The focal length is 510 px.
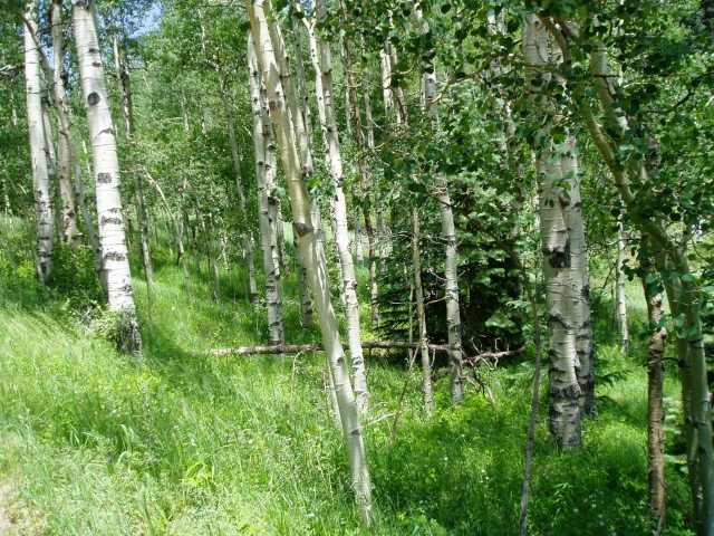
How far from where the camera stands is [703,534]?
3.46m

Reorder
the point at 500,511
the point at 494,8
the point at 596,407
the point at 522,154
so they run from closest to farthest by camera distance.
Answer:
1. the point at 494,8
2. the point at 522,154
3. the point at 500,511
4. the point at 596,407

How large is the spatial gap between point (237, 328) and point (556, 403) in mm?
6686

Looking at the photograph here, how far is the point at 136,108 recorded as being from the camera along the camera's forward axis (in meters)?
27.7

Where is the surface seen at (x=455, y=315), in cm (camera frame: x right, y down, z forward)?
(138, 66, 714)

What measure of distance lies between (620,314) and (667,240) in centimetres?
1038

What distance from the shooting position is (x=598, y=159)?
26.7 feet

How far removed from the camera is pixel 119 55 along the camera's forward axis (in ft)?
63.7

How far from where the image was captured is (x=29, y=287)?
322 inches

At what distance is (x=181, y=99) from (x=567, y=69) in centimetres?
2353

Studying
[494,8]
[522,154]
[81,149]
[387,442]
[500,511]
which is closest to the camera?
[494,8]

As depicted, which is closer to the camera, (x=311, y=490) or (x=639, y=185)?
(x=639, y=185)

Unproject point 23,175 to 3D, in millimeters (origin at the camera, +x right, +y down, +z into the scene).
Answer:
(-8599, -2377, 13188)

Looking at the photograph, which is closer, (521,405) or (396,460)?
(396,460)

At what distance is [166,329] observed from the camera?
8.49 metres

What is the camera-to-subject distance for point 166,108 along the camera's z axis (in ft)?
78.8

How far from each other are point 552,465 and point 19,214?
15683 millimetres

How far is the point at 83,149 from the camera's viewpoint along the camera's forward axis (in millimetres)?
26016

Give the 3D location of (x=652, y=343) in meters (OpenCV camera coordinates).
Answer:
(2.07, 0.53, 3.59)

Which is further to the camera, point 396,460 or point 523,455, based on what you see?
point 523,455

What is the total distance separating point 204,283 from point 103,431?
11451 millimetres

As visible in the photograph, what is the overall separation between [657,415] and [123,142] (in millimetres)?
12638

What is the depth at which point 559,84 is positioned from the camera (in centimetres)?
302
